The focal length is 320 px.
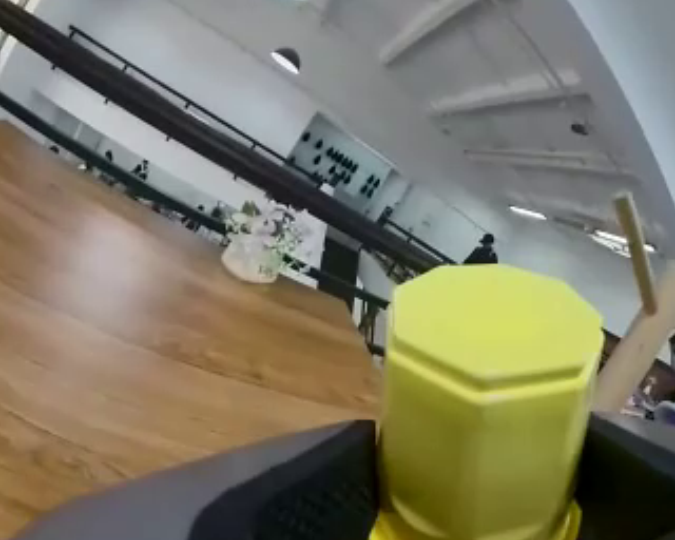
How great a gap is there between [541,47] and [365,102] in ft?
13.122

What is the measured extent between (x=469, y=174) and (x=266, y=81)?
4329mm

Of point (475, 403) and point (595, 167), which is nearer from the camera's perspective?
point (475, 403)

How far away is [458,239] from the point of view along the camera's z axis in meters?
6.269

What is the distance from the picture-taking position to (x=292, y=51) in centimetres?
476.0

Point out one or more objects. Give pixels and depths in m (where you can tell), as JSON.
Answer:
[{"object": "yellow cup", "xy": [484, 429], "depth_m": 0.052}, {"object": "tree peg", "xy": [640, 273]}]

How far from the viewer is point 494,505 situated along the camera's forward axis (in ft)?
0.186

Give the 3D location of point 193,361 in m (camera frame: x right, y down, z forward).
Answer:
(-0.185, 0.112, 0.415)

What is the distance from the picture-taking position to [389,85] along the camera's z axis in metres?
5.718

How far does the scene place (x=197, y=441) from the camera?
0.309m

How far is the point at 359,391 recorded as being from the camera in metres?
0.541

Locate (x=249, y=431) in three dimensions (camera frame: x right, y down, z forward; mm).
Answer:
(-105, 176, 356)

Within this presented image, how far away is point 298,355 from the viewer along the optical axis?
55.9 cm

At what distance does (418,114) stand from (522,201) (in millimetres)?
2808

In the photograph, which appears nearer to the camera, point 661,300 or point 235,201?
point 661,300

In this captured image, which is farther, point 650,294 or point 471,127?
point 471,127

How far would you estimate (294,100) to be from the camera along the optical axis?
585.5 cm

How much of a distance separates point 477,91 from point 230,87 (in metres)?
4.367
